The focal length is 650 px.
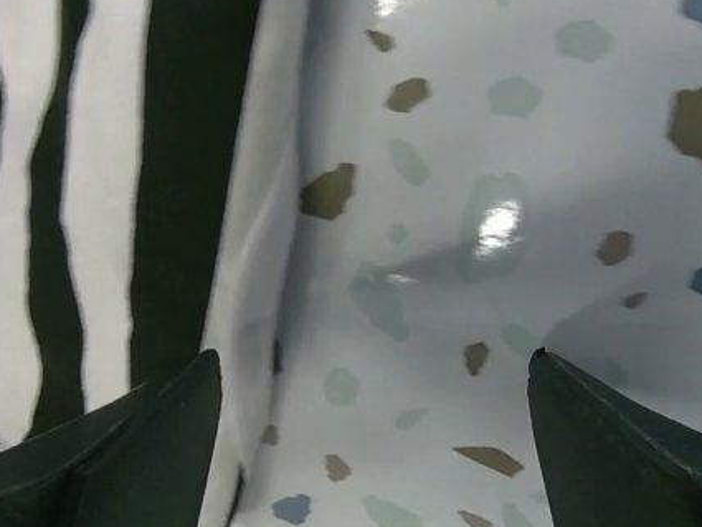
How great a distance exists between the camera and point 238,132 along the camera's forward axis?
0.145 metres

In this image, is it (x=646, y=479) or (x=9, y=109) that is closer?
(x=646, y=479)

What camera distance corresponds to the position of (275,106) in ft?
0.465

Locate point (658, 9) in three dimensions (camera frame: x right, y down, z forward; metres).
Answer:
(0.054, -0.044, 0.112)

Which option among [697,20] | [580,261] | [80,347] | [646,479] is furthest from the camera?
[80,347]

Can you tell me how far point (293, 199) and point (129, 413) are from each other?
7.1 cm

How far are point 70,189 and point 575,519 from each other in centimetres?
15.2

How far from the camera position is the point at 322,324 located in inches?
6.90

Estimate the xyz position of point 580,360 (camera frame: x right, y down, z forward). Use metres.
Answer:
(0.053, 0.022, 0.146)

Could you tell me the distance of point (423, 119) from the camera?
0.457 ft

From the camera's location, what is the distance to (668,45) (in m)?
0.114

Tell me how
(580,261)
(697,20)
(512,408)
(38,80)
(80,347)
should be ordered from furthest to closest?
(80,347)
(38,80)
(512,408)
(580,261)
(697,20)

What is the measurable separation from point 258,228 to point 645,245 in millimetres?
86

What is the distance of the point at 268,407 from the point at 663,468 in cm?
13.5

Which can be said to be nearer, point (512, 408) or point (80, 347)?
point (512, 408)

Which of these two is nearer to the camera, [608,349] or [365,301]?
[608,349]

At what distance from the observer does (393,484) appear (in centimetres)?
18.8

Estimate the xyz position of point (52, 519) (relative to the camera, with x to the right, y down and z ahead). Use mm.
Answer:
(-34, 29, 74)

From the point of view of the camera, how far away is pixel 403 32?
0.134 meters

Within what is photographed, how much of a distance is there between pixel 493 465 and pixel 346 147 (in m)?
0.091

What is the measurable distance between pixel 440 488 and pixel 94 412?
0.108 m

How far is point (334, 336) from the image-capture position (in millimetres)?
175

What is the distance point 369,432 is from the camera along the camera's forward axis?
184mm
